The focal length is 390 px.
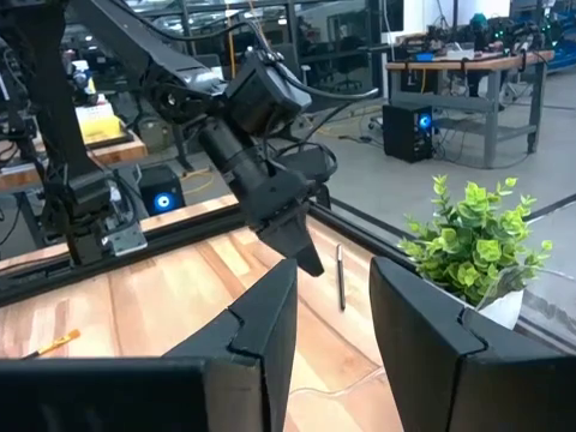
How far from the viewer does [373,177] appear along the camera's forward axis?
3.258 m

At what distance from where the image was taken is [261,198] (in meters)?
0.358

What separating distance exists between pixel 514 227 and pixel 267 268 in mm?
351

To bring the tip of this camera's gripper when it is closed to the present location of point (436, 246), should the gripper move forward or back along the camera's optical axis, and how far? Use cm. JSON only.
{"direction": "forward", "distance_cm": 22.7}

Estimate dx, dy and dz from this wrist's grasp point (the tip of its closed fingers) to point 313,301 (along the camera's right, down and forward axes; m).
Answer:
(0.018, 0.089, 0.379)

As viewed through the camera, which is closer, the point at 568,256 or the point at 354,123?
the point at 568,256

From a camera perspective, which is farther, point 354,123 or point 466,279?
point 354,123

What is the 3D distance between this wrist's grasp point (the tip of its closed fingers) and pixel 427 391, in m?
0.043

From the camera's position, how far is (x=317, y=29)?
15.935 feet

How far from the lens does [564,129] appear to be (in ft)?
12.364

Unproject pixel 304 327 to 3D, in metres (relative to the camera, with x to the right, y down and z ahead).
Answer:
(0.019, 0.126, 0.446)

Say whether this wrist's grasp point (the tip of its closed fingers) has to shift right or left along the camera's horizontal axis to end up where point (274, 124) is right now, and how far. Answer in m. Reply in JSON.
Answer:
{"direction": "left", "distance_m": 0.029}

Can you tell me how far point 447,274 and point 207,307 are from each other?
0.992 ft

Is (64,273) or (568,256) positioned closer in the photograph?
(64,273)

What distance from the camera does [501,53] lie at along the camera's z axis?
2.999 m

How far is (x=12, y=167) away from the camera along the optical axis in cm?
142.4

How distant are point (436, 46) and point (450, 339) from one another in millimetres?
4034

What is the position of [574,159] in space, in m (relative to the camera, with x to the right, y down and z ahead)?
(2.319, -0.461, 3.033)

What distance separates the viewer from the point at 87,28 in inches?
17.08

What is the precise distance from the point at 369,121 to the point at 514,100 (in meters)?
1.783

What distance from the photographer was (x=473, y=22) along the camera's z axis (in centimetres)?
331.1

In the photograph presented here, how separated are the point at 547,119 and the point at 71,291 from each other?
16.202ft

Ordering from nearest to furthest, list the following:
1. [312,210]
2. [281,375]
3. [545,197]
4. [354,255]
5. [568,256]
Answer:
[281,375], [354,255], [312,210], [568,256], [545,197]

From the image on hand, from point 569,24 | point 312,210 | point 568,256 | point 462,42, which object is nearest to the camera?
point 312,210

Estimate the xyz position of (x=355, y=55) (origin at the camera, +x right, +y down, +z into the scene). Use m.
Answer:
(0.911, -2.140, 5.153)

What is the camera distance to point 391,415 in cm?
32.8

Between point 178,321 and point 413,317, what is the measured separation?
46.0 cm
